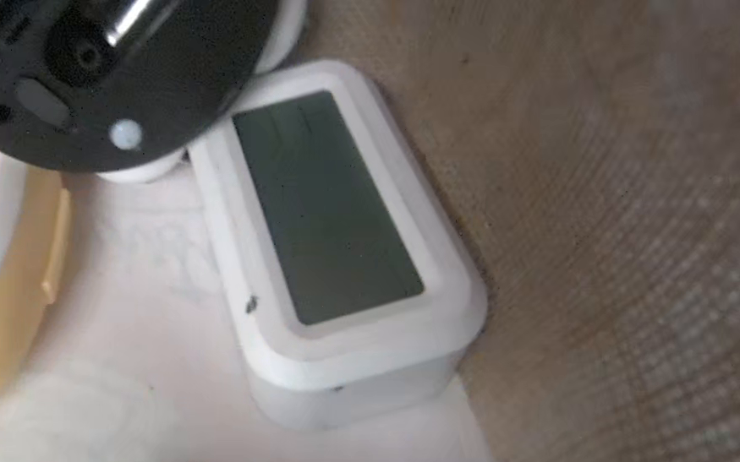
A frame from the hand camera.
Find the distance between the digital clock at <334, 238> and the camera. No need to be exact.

14 centimeters or so.

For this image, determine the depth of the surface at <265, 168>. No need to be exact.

The depth is 15 centimeters.

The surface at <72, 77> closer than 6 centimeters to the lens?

no

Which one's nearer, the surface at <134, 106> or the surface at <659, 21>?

It's the surface at <659, 21>.

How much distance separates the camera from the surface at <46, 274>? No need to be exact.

Its depth is about 13 centimeters.

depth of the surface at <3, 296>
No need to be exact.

12 centimeters, roughly.

